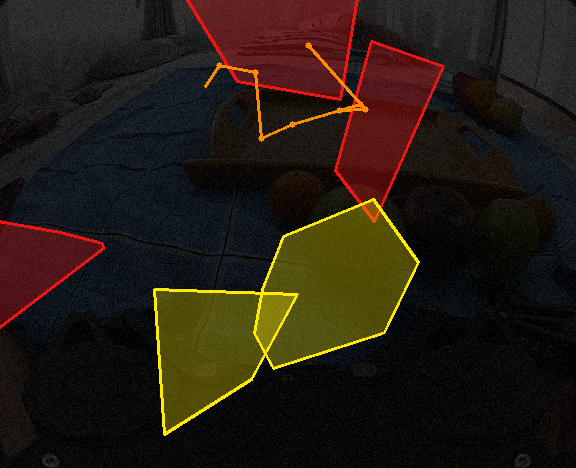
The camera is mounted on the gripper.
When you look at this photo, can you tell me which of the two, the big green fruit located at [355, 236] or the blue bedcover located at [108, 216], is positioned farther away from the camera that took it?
the blue bedcover
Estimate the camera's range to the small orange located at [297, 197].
18.1 cm
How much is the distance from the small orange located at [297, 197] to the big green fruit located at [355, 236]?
6.2 cm
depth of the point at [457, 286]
15.4 cm
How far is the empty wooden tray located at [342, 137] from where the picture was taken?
30.3 cm
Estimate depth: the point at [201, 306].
14.1 cm
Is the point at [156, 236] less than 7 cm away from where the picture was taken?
no
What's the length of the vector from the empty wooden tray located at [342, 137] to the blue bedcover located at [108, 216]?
26.2 cm
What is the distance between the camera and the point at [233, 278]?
15.6 cm
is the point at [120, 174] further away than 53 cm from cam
no
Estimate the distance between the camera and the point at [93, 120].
41.6 cm
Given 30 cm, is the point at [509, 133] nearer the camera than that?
no
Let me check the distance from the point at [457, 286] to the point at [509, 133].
56.1 cm
